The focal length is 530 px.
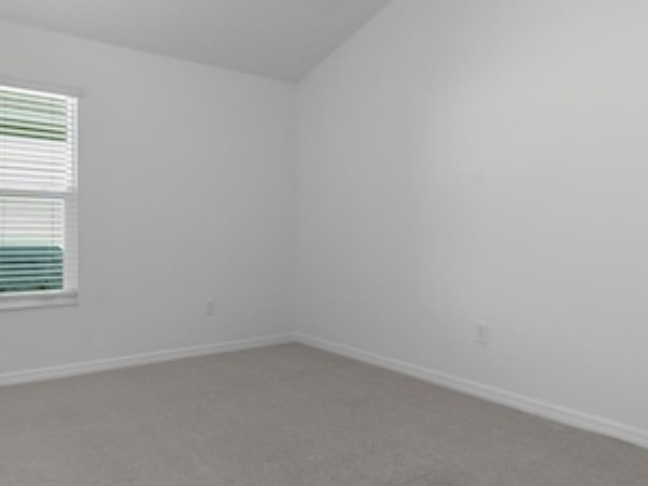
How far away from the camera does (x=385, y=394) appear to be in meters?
3.45

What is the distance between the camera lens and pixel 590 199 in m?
2.93

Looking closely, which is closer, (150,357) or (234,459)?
(234,459)

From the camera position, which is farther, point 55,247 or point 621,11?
point 55,247

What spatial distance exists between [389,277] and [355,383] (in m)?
0.86

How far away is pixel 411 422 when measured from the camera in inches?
117

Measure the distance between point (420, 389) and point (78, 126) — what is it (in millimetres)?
2995

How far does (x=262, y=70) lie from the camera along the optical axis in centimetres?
463

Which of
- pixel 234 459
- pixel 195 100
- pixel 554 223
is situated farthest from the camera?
pixel 195 100

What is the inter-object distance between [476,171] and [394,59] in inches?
45.6

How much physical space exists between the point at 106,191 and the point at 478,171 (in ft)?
8.62

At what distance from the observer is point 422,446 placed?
2.66 metres

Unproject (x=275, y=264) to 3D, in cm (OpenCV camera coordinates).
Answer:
(-47, 20, 484)

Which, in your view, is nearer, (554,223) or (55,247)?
(554,223)

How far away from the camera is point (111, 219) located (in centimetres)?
388

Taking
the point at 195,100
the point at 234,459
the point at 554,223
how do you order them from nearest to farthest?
1. the point at 234,459
2. the point at 554,223
3. the point at 195,100

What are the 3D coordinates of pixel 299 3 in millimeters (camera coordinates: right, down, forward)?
(-200, -1731, 3838)

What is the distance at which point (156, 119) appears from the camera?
410cm

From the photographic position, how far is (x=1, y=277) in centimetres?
346

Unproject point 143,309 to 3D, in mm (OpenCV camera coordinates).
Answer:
(-1421, 522, 4053)

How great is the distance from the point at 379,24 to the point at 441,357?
2.53m

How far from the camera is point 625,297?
2.81 metres

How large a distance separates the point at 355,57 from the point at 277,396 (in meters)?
2.73
